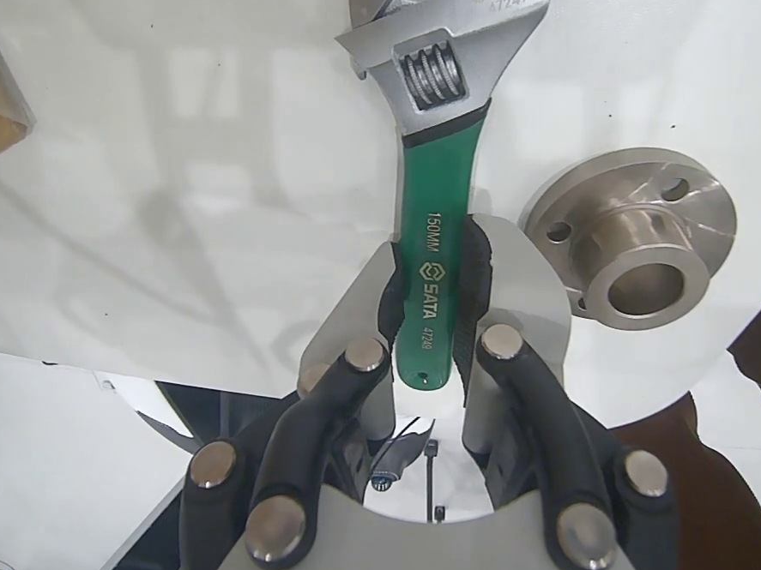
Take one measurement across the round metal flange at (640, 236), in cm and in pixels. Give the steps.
Actual span ≈ 4.7 cm
Edges: (592, 158), (687, 312)
Apparent span = sqrt((687 - 592)^2 + (312 - 158)^2) = 181 px
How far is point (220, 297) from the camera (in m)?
0.149
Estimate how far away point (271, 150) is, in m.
0.110
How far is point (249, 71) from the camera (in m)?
0.097
